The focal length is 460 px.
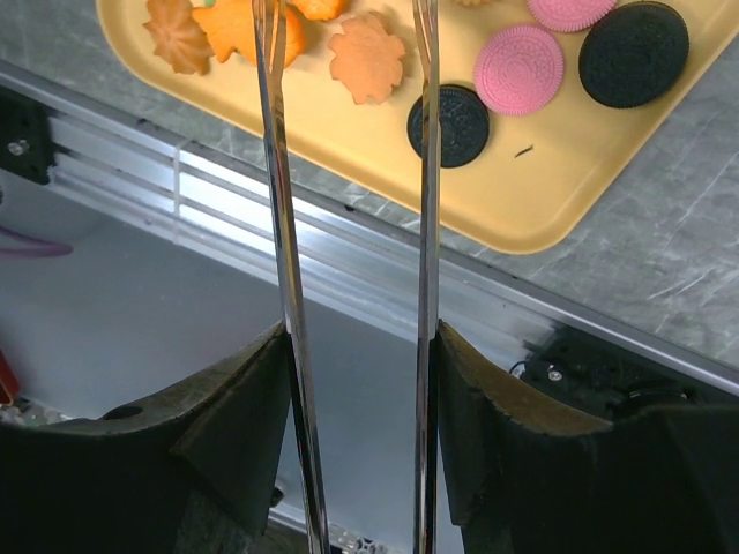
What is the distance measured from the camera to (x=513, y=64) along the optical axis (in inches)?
9.05

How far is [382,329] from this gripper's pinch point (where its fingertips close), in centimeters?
23.2

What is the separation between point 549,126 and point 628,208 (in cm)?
7.3

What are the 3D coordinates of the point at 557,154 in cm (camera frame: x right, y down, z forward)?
(10.2, -6.9, 25.8)

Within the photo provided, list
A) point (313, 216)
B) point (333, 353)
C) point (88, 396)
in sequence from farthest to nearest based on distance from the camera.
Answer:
point (88, 396)
point (333, 353)
point (313, 216)

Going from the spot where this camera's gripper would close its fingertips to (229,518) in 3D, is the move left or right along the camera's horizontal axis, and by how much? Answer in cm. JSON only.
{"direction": "left", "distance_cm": 2.3}

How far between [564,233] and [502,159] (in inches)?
2.29

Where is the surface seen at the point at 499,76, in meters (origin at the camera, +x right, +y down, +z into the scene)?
(0.063, -0.103, 0.235)

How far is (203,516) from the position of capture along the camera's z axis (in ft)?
0.25

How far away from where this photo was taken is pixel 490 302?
1.106ft

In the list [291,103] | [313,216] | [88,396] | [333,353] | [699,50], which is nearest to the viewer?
[699,50]

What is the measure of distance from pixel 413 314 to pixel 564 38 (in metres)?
0.21

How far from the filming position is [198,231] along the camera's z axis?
364 millimetres

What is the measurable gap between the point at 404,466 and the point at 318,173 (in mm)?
345

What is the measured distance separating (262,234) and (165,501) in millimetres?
301

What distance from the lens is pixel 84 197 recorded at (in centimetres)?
37.1

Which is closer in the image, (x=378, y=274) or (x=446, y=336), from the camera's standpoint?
(x=446, y=336)

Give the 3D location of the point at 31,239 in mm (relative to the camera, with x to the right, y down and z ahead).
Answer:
(-323, -33, 419)

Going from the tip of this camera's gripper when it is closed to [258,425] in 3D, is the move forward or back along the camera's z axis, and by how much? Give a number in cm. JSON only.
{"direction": "back", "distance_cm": 4.5}

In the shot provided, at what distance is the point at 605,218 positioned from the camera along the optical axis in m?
0.28

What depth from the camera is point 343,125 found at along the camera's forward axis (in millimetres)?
278

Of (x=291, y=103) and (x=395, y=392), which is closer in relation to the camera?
(x=291, y=103)

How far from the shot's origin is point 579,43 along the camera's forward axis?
0.22 metres

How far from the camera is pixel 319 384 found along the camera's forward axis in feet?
1.46

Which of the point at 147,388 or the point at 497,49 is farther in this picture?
the point at 147,388

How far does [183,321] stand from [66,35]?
248mm

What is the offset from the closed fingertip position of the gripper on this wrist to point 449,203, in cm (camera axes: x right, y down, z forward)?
(5.1, -6.4, 14.4)
